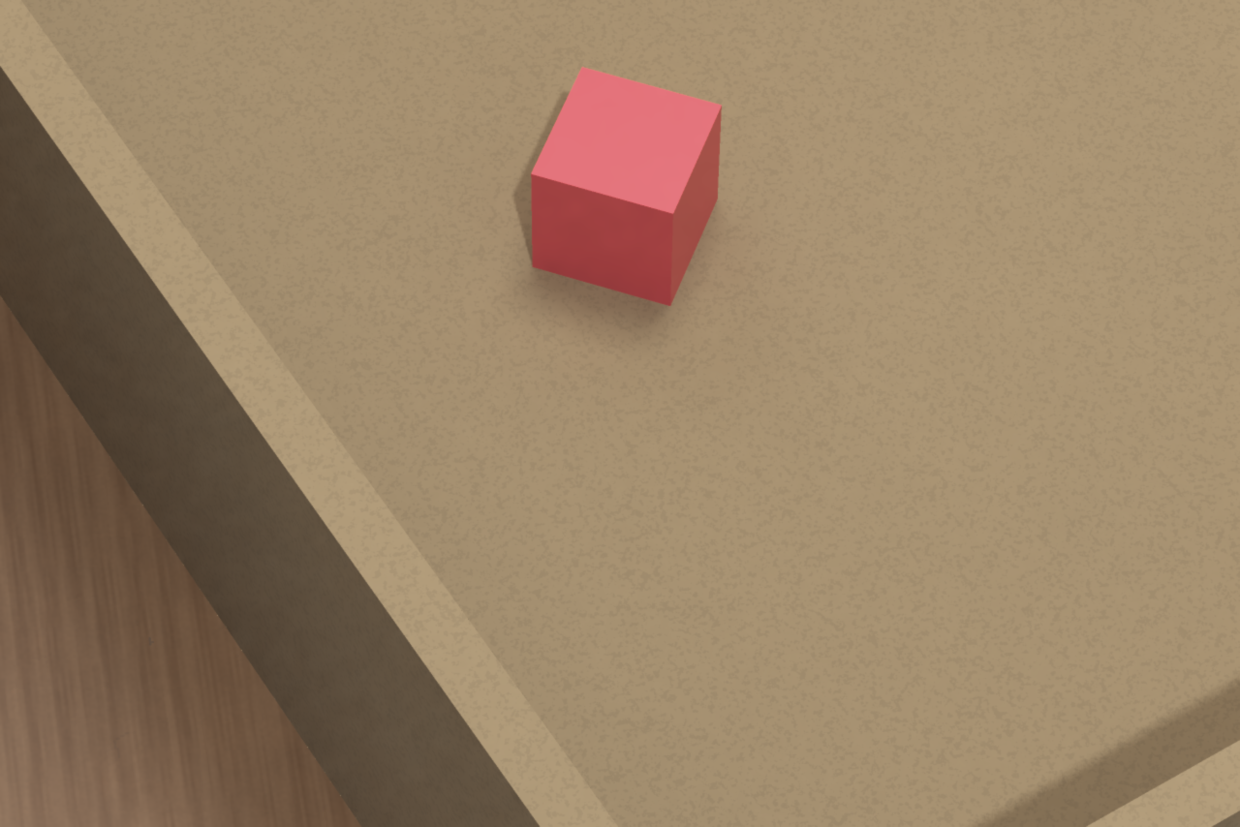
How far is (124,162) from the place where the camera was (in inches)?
23.24

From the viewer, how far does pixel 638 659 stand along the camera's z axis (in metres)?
0.63

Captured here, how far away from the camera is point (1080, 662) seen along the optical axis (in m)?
0.63

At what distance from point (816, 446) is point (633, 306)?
0.04 meters

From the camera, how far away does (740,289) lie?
2.195ft

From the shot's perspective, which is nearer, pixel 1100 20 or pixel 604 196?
pixel 604 196

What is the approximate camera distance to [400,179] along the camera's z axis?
2.238ft

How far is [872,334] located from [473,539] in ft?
0.25

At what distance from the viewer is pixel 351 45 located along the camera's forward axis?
0.70 metres

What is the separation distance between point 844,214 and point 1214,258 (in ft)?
0.20

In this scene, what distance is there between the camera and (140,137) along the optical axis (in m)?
0.69

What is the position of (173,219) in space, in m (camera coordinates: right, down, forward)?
(-0.063, -0.028, 0.584)

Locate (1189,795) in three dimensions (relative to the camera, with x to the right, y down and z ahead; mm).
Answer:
(73, 49, 529)

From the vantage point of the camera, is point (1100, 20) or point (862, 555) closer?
point (862, 555)

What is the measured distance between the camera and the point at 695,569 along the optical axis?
636 mm

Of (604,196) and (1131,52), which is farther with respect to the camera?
(1131,52)

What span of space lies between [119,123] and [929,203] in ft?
0.45
